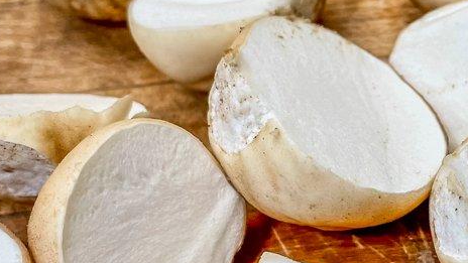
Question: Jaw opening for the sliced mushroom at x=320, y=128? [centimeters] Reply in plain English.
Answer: The sliced mushroom at x=320, y=128 has a width of 4.4cm.

